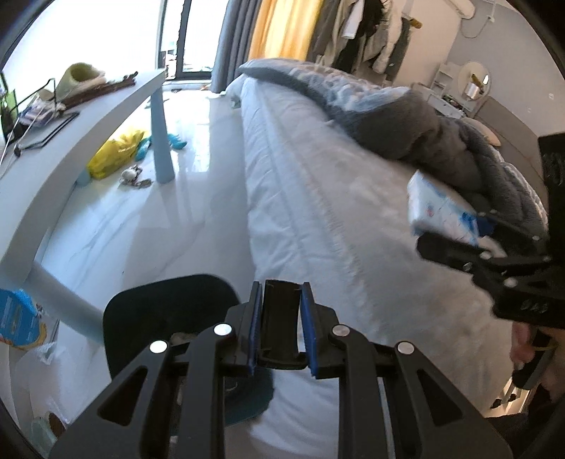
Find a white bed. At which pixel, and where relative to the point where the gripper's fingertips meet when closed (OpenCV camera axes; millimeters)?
(318, 212), offset (40, -59, 99)

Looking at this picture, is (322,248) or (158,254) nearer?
(322,248)

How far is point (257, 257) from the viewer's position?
0.376 meters

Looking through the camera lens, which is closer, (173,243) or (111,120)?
(111,120)

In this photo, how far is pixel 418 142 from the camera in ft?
1.010

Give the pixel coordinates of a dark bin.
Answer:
(167, 309)

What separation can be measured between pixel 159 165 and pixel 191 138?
0.379m

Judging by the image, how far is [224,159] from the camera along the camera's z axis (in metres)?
0.948

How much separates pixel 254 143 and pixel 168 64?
2041 mm

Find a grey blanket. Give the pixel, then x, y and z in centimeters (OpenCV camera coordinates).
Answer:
(406, 124), at (19.6, -17.3, 26.5)

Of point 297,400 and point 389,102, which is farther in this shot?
point 389,102

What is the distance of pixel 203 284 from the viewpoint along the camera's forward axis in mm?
313

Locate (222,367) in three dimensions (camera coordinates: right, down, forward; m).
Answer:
(-0.021, 0.047, 0.065)

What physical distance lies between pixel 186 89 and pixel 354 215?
213.1 cm

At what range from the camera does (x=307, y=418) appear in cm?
15.0

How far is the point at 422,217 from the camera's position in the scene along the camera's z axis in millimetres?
101

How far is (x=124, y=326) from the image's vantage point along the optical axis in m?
0.258

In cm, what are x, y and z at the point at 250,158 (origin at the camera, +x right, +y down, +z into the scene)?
(-7.3, -18.5, 50.4)

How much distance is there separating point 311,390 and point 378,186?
0.798ft

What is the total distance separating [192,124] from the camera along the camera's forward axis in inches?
44.36
